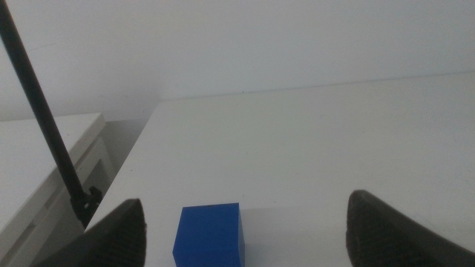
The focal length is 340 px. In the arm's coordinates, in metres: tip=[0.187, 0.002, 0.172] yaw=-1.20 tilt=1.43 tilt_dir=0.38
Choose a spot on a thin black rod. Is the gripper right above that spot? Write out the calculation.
Thin black rod: at (10, 36)
Spot straight below the gripper: below the picture
Gap right in the picture ≈ -0.253 m
Gap up in the picture ≈ 0.295 m
Picture right, in the arm's axes = (cos(yaw), sin(yaw)) = (cos(-1.20), sin(-1.20)) = (0.362, -0.932)
Picture up, in the arm's axes = (-sin(yaw), cos(yaw)) = (0.932, 0.362)
Move = gap right × picture right + gap up × picture up = -0.253 × (0.362, -0.932) + 0.295 × (0.932, 0.362) = (0.183, 0.343) m
Target = tip + move = (0.187, 0.002) + (0.183, 0.343) = (0.370, 0.345) m
Distance to move = √(0.183² + 0.343²) = 0.389 m
Lined up (within 0.02 m)? 0.389 ≥ 0.02, so no
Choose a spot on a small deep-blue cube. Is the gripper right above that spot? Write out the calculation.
Small deep-blue cube: at (208, 247)
Spot straight below the gripper: below the picture
Gap right in the picture ≈ -0.037 m
Gap up in the picture ≈ 0.096 m
Picture right, in the arm's axes = (cos(yaw), sin(yaw)) = (cos(-1.20), sin(-1.20)) = (0.362, -0.932)
Picture up, in the arm's axes = (-sin(yaw), cos(yaw)) = (0.932, 0.362)
Move = gap right × picture right + gap up × picture up = -0.037 × (0.362, -0.932) + 0.096 × (0.932, 0.362) = (0.076, 0.069) m
Target = tip + move = (0.187, 0.002) + (0.076, 0.069) = (0.263, 0.071) m
Distance to move = √(0.076² + 0.069²) = 0.103 m
Lined up (within 0.02 m)? 0.103 ≥ 0.02, so no
